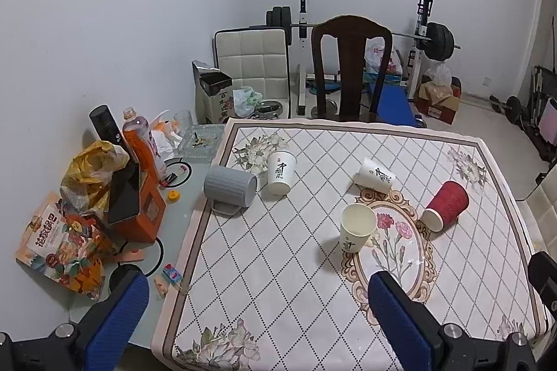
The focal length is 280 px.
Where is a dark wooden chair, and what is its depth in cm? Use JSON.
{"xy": [351, 64], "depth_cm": 123.6}
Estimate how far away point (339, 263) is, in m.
0.534
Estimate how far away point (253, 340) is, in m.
0.449
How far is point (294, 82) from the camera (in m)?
2.449
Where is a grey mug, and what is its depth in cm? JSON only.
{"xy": [230, 186], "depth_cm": 60.4}
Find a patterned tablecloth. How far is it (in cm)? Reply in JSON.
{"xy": [277, 292], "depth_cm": 50.8}
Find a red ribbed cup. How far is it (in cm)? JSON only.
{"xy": [446, 205], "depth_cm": 51.2}
